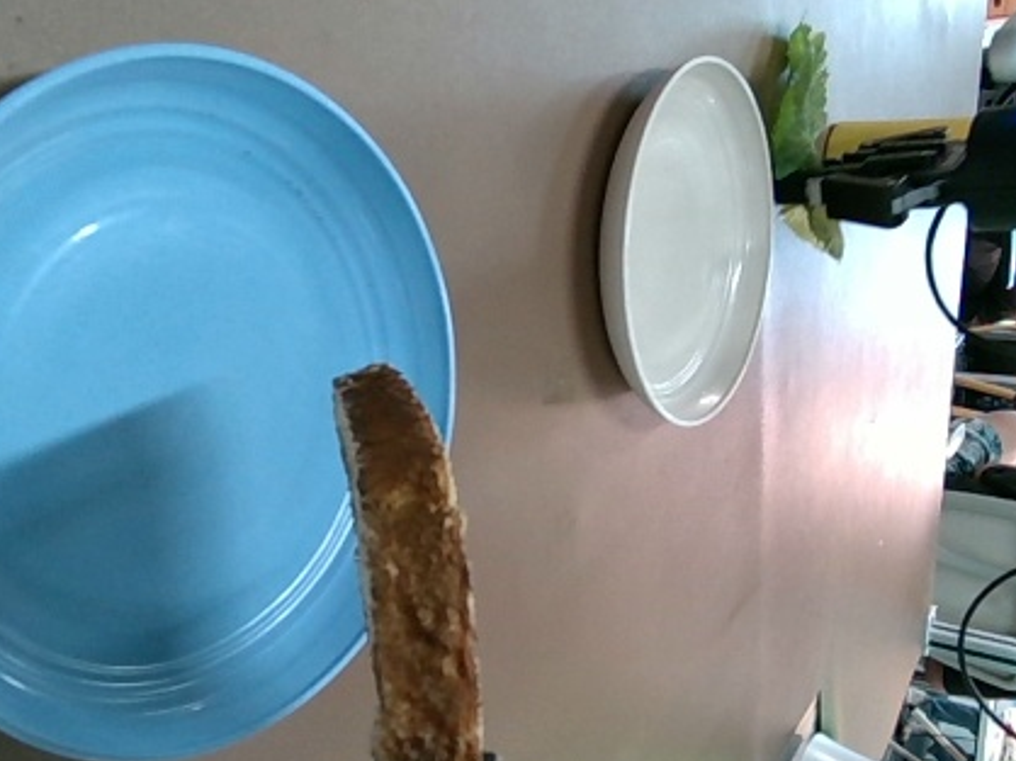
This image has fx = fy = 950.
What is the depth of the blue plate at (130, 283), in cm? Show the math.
Real span ≈ 19.0 cm
Edge pixels: (5, 727), (277, 69)
Span in the image = √((277 − 5)² + (727 − 69)²) = 712 px
Distance from the camera = focal length × real span ÷ span in the image = 950 × 19.0 ÷ 712 = 25.4 cm
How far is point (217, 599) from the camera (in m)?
0.301
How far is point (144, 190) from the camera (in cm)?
26.0
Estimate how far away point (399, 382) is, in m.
0.158
